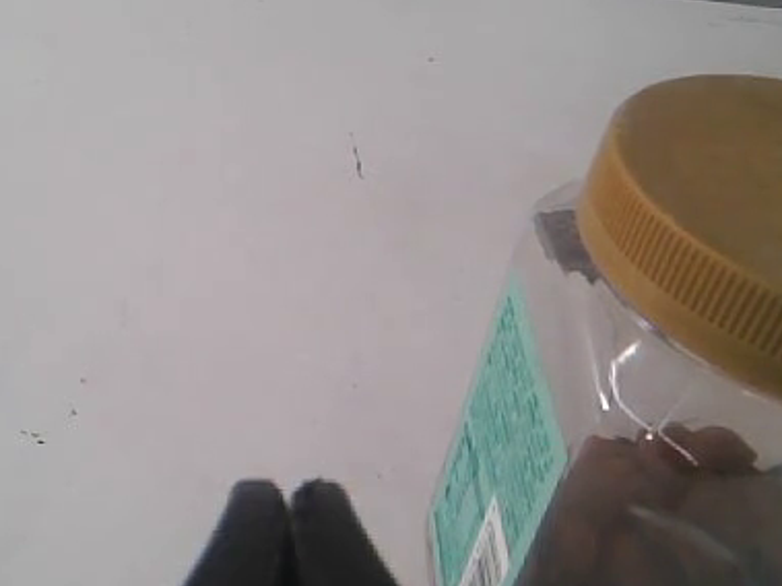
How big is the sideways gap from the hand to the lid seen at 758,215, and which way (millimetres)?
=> right: 84
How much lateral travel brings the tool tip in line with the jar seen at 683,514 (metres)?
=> right: 0.073
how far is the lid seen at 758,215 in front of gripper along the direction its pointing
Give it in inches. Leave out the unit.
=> 2.9
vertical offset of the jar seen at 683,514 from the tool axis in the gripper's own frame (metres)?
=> down: 0.033
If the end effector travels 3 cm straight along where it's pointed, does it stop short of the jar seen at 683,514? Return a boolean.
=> True
